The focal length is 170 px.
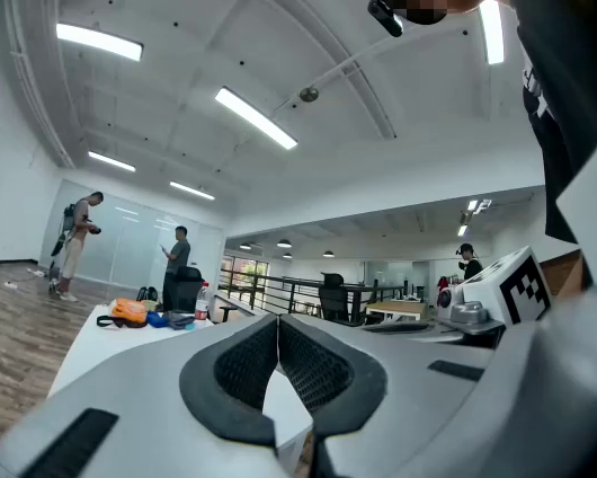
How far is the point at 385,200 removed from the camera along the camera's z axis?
100.58 inches

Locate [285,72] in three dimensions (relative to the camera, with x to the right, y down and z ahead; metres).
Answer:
(-0.119, -2.388, 1.833)

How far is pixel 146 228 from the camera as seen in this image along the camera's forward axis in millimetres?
3750

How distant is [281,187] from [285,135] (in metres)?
2.263

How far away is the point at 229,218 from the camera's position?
5.771 meters

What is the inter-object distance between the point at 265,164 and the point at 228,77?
2294 mm

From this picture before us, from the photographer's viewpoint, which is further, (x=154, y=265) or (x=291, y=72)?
(x=154, y=265)

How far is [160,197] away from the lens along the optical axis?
4113mm

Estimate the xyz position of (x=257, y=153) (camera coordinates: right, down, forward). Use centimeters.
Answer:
(-95.1, -203.6, 369.7)

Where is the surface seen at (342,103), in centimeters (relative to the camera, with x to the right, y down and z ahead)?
(77.8, -218.9, 229.8)

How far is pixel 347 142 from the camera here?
10.379ft

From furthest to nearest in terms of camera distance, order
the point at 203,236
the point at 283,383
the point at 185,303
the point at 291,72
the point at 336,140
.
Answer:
the point at 203,236, the point at 336,140, the point at 291,72, the point at 185,303, the point at 283,383

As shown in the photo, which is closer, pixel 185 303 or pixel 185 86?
pixel 185 303

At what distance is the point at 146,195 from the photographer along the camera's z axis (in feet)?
12.486

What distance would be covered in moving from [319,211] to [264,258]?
2888 mm

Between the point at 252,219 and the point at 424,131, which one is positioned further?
the point at 252,219

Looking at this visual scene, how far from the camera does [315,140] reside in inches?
125.37

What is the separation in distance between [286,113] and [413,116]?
7.063 ft

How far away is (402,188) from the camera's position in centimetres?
239.8

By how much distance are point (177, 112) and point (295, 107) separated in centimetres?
234.6

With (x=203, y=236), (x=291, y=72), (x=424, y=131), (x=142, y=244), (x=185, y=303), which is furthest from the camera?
(x=203, y=236)

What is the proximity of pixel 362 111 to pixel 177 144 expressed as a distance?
4208 millimetres

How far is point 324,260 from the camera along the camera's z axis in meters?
5.785
